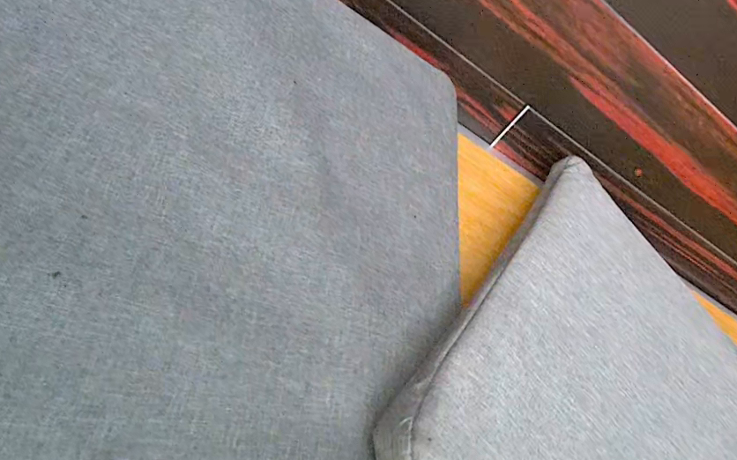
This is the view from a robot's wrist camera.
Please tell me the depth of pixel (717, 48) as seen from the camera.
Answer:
Looks like 46.2 centimeters.
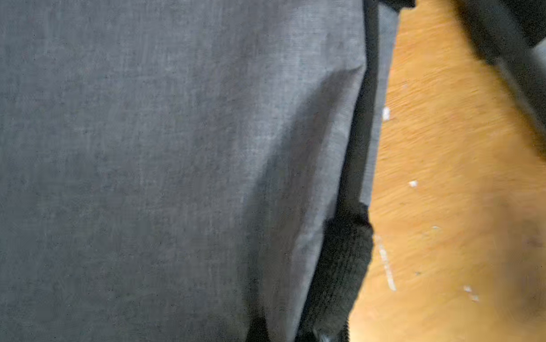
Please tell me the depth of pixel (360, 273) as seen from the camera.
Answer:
Looks like 8.9 centimeters.
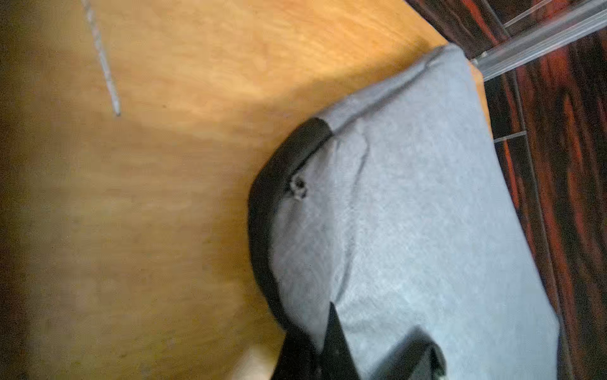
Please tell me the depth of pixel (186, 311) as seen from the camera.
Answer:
Looks like 7.9 centimeters.
